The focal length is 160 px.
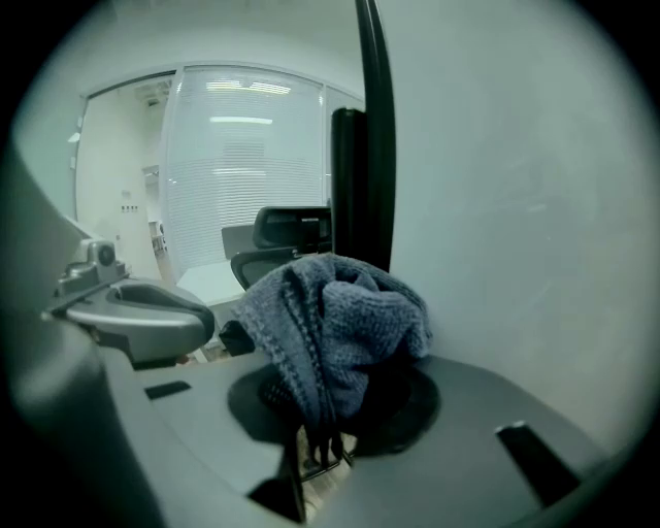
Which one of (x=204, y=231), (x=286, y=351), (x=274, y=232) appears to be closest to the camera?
(x=286, y=351)

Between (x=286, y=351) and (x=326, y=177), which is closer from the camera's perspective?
(x=286, y=351)

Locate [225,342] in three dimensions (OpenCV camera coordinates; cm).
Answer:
(-86.9, 62.8, 100.6)

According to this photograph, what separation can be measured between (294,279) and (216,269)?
3.946 ft

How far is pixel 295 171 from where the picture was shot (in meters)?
1.22

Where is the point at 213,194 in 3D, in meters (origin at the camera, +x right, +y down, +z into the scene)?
(-0.906, -0.518, 0.937)

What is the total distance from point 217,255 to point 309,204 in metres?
0.90

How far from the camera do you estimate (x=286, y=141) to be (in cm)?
109.1

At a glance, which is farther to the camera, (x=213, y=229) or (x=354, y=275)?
(x=213, y=229)

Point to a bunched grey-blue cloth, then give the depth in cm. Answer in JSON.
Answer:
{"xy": [336, 320], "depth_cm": 6.8}

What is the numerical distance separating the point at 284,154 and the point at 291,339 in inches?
58.25

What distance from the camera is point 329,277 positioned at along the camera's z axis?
7.7 cm

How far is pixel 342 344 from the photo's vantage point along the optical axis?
0.07 m

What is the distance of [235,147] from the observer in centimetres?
91.0

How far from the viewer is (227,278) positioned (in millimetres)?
809

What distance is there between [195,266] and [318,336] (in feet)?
4.64

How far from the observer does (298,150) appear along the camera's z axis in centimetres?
116.8

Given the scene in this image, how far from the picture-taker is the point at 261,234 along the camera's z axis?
0.51m
